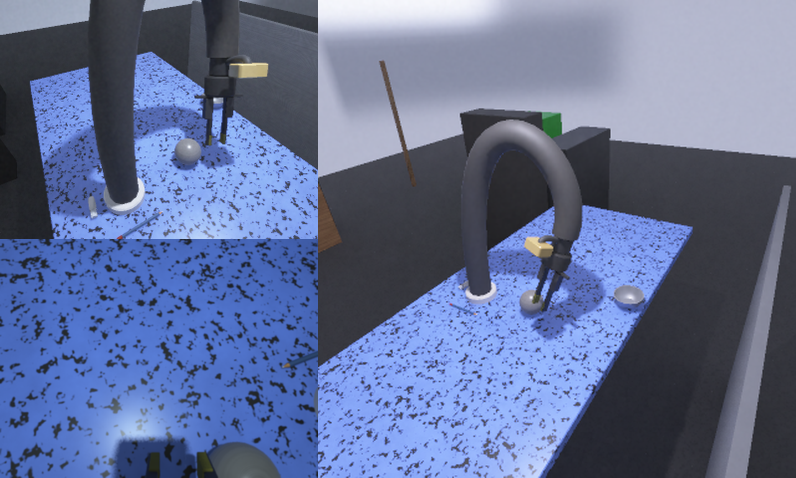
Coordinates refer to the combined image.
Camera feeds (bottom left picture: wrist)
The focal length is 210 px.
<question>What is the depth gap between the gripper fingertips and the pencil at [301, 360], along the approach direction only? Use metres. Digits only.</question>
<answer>0.117</answer>
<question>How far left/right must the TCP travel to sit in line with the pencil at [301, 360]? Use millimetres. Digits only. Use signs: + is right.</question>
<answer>+169</answer>
